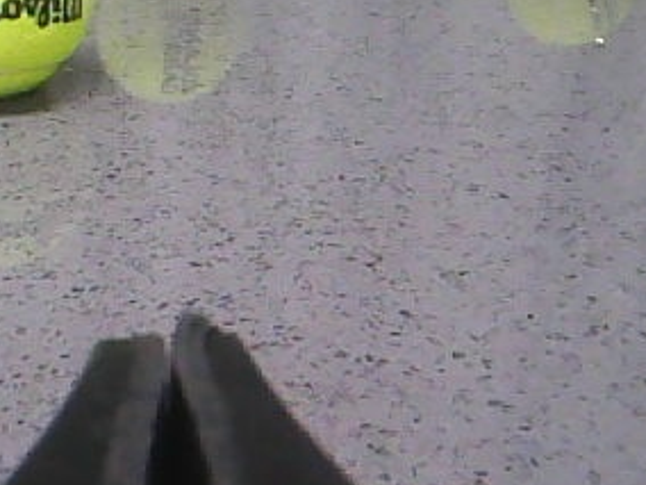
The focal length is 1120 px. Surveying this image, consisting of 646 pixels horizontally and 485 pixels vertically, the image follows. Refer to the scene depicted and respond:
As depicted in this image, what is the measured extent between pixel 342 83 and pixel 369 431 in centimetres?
18.9

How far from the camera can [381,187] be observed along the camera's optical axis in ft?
1.093

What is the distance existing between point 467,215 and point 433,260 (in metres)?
0.028

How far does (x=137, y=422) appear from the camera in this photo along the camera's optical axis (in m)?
0.092

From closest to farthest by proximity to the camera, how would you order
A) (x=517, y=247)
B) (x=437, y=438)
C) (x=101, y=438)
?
(x=101, y=438) < (x=437, y=438) < (x=517, y=247)

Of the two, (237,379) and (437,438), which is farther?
(437,438)

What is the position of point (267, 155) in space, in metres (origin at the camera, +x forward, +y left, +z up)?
(0.345, 0.017, 0.027)

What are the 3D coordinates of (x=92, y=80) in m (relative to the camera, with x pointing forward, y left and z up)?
(0.387, 0.081, 0.057)

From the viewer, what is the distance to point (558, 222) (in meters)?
0.324

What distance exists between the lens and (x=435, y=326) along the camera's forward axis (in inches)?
10.75

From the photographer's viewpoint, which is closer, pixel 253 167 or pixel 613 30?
pixel 253 167

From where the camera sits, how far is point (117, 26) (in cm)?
44.0

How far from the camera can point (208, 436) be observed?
91mm

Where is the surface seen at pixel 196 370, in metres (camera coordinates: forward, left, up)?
(0.103, 0.011, -0.012)

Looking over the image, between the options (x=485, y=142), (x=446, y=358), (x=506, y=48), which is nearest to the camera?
(x=446, y=358)

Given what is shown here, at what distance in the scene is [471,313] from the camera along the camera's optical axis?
0.916ft

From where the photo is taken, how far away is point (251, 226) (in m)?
0.307

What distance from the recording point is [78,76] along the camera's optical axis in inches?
15.35

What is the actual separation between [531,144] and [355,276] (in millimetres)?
106

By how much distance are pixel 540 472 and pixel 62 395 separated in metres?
0.098

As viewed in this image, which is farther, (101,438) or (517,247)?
(517,247)

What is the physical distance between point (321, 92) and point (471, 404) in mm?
171

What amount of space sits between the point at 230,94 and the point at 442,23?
118 millimetres
